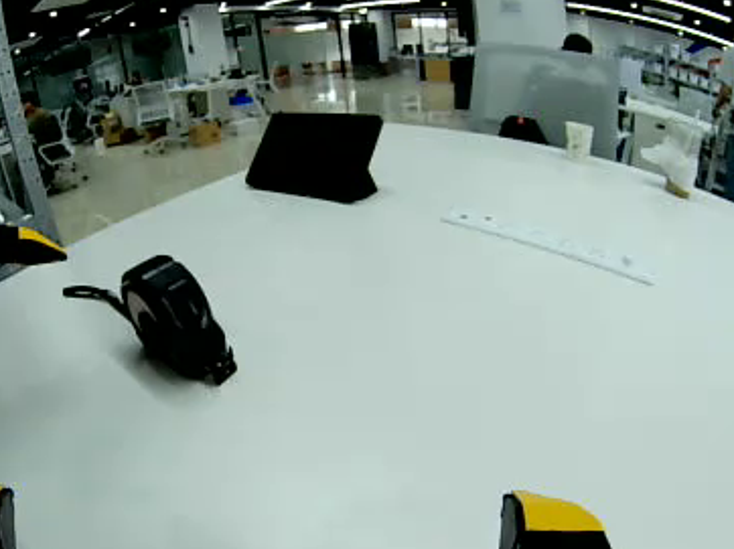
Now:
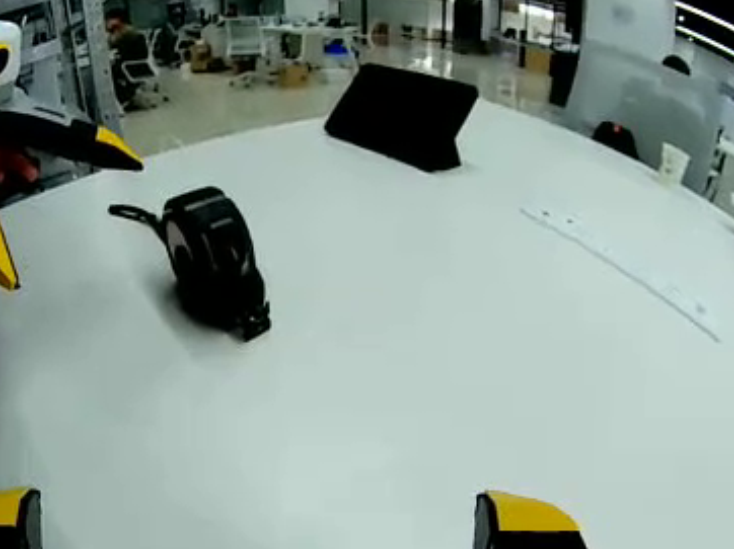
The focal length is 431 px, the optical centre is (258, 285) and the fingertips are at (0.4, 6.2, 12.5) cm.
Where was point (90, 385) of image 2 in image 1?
[82, 447]
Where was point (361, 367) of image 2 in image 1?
[325, 388]
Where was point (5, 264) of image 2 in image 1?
out of view
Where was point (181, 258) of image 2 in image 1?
[145, 322]
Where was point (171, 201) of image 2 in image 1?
[127, 273]
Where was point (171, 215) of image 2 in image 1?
[129, 286]
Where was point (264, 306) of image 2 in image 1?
[228, 351]
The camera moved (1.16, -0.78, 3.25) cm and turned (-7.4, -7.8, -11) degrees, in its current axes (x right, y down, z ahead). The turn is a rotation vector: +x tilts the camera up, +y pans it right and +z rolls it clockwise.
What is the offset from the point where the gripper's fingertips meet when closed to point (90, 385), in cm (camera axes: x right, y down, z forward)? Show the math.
Match in image 1: (82, 447)
Lens distortion: too large to triangulate
Depth by eye ~ 27.2 cm
Right of the camera ~ -11.4 cm
Down from the camera ~ 6.9 cm
Offset = (right, down, depth) - fingertips = (-11.4, 6.9, 27.2) - (0.4, 6.2, 12.5) = (-11.8, 0.7, 14.7) cm
Between the fingers? no
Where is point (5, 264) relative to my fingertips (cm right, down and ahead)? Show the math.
Match in image 1: out of view, so can't triangulate
Depth by eye ~ 20.9 cm
Right of the camera ~ -14.0 cm
Down from the camera ~ -1.2 cm
Offset = (right, down, depth) - fingertips = (-14.0, -1.2, 20.9) - (0.4, 6.2, 12.5) = (-14.4, -7.4, 8.4) cm
Between the fingers? no
